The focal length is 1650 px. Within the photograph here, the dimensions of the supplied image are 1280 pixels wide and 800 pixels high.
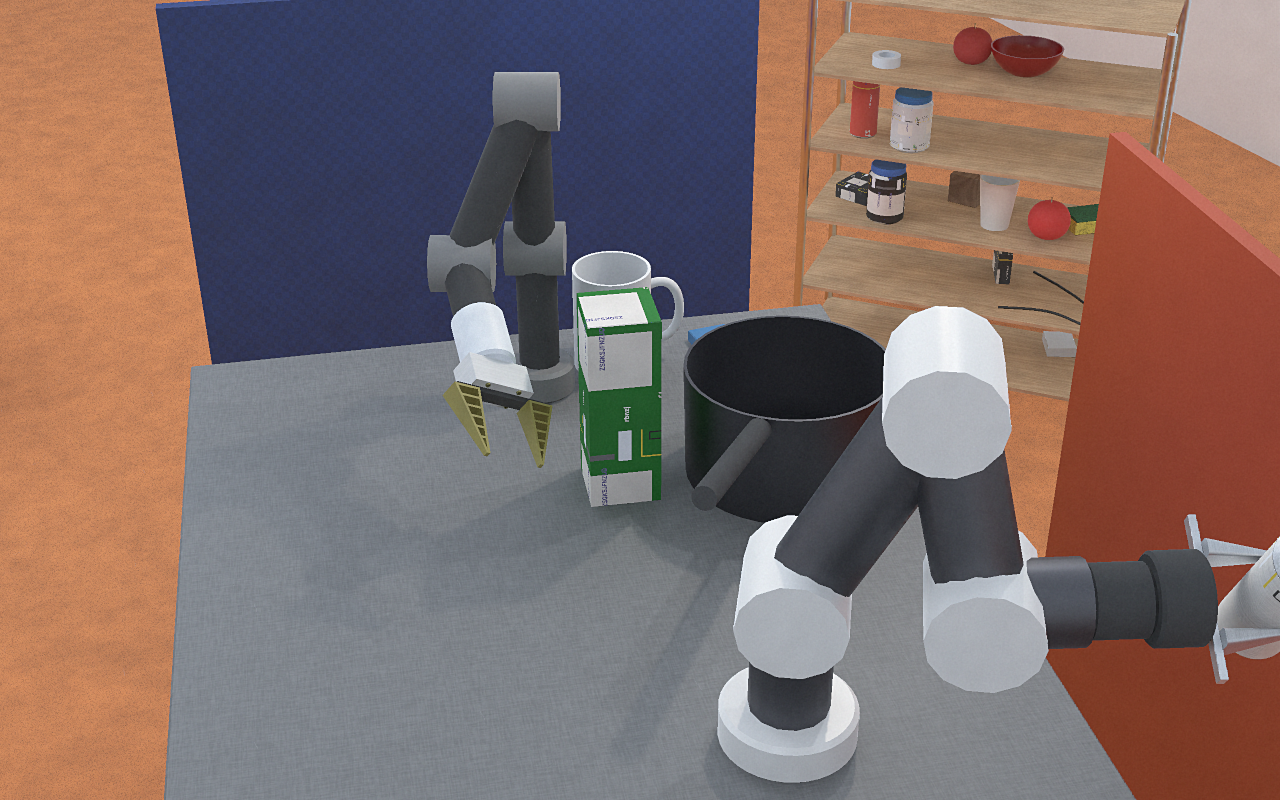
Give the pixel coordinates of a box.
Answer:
[620,395]

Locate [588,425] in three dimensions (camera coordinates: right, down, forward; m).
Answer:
(-0.047, 0.023, 1.514)

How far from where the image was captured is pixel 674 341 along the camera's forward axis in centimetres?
183.0

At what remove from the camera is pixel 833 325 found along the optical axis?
1.625m

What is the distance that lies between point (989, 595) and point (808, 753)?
21.4 cm

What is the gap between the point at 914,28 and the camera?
205.73 inches

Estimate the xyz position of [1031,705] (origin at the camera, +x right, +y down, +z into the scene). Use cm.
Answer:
(31.3, 24.4, 131.5)

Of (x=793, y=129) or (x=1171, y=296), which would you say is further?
(x=793, y=129)

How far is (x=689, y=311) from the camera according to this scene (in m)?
2.278

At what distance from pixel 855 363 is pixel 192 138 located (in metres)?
0.900

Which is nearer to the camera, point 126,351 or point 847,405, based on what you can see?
point 847,405

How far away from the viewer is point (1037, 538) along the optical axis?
112.91 inches

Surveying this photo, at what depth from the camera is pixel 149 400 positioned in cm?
327.9

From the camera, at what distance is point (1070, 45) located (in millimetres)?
4960

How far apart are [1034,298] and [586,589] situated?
6.784 feet

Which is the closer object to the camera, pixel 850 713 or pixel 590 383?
pixel 850 713

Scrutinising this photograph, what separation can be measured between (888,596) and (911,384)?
0.422 m

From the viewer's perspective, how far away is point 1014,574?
44.12 inches
